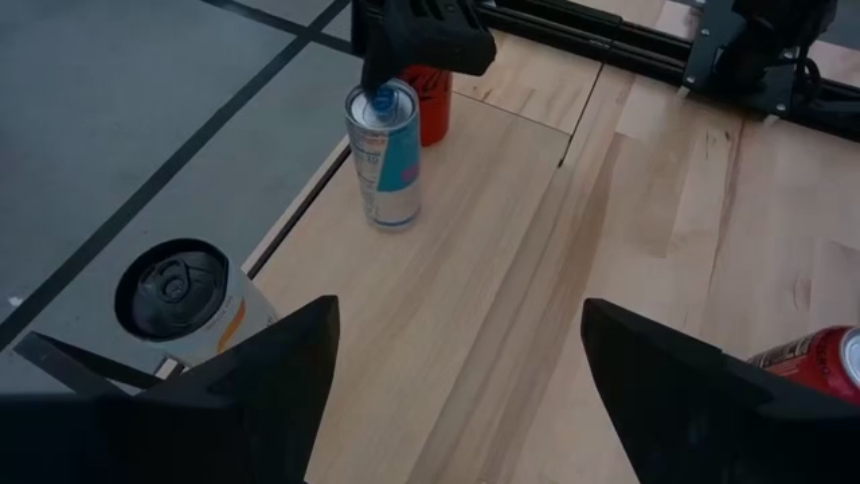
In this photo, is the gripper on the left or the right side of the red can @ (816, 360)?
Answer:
left
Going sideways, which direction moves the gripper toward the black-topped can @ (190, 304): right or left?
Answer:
left
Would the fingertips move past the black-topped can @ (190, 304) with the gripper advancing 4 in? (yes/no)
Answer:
Yes.
